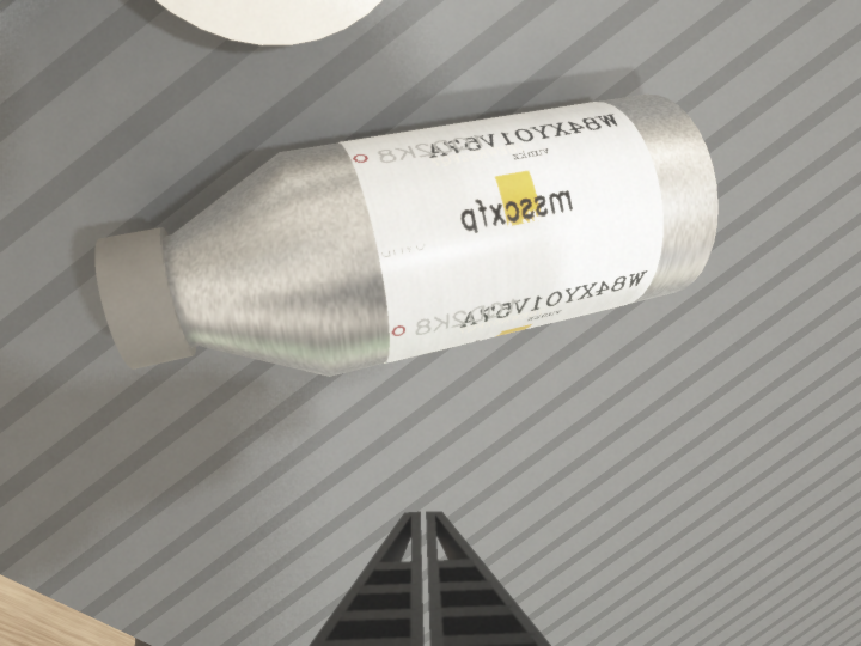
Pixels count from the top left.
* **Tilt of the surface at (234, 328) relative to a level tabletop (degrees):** 28
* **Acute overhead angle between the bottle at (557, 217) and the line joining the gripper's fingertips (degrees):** 3
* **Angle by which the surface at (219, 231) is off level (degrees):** 64
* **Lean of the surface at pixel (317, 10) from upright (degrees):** 90
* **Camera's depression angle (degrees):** 55
